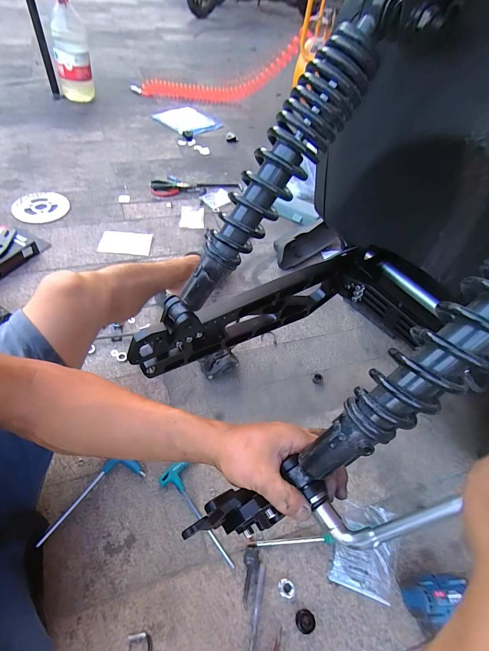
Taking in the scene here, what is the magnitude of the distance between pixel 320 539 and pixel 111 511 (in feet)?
1.216

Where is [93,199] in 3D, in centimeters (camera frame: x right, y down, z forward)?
(-51.1, -40.5, 106.9)

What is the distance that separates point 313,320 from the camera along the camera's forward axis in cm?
85.8

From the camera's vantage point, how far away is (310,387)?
0.720m

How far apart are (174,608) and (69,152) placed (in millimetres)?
1474

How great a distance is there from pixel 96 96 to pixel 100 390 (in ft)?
5.664

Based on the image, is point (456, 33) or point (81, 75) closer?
point (456, 33)

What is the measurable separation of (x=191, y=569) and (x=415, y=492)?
0.452 metres

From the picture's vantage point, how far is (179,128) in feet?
4.966

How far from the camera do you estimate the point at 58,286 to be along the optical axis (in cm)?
44.6

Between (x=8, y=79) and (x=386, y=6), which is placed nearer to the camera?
(x=386, y=6)

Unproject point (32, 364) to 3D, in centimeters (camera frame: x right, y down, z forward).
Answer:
(-20.6, 4.0, 28.2)

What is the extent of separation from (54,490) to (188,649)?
33.5 cm

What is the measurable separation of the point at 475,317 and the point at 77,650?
2.044 feet

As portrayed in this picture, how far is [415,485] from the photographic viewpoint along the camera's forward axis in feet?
1.995

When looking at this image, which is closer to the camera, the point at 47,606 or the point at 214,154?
the point at 47,606

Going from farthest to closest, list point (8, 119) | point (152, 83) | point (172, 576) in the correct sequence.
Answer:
1. point (152, 83)
2. point (8, 119)
3. point (172, 576)

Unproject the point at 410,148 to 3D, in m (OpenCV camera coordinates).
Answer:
(0.157, -0.165, 0.344)

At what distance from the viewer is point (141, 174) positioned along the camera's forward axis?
1226mm

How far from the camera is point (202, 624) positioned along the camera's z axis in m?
0.407

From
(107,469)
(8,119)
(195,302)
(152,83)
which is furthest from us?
(152,83)

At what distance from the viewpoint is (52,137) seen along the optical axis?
128.0 centimetres

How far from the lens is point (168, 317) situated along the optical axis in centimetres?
38.6
